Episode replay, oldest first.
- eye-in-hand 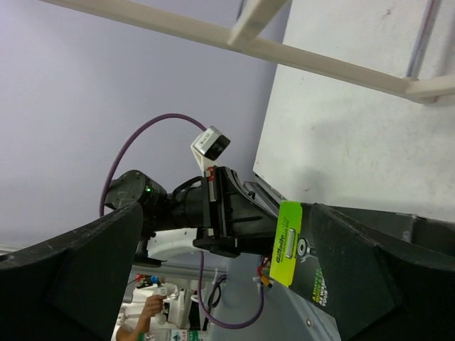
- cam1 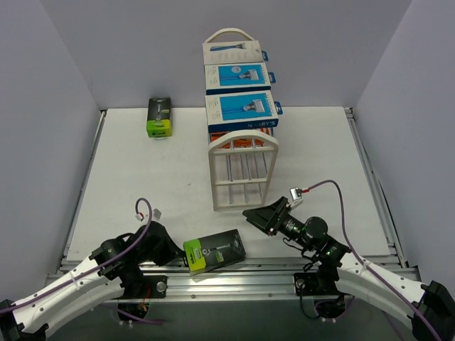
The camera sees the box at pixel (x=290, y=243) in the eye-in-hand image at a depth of 0.32 metres.
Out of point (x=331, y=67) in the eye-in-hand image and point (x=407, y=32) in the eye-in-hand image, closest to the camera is point (x=331, y=67) in the eye-in-hand image.
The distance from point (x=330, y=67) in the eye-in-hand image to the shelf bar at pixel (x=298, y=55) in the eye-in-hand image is 0.03 metres.
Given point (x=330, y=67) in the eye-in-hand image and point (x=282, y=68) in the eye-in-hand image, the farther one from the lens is point (x=282, y=68) in the eye-in-hand image.
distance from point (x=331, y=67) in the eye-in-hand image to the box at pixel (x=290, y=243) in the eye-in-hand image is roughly 0.19 metres
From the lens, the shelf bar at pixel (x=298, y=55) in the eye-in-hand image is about 0.22 metres away.
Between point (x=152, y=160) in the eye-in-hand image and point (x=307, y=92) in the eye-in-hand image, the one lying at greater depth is point (x=152, y=160) in the eye-in-hand image.
